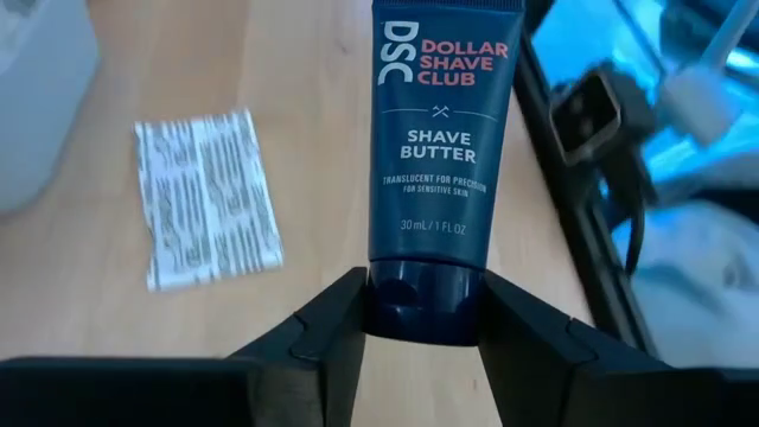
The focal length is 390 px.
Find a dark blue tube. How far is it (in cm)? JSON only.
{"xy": [446, 40], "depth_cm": 10.0}
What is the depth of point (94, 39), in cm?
19.9
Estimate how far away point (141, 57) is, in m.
0.217
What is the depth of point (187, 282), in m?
0.163
